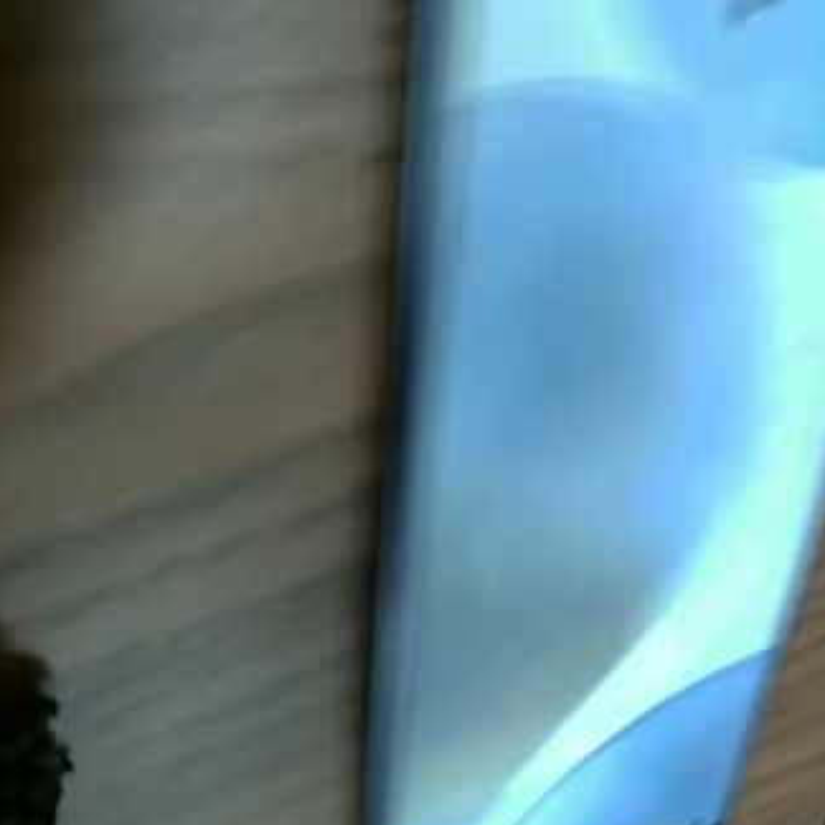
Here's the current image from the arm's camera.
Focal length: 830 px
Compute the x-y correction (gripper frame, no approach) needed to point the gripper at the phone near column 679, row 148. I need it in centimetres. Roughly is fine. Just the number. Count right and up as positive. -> (3, 6)
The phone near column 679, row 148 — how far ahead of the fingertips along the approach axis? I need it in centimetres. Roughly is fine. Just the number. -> 3
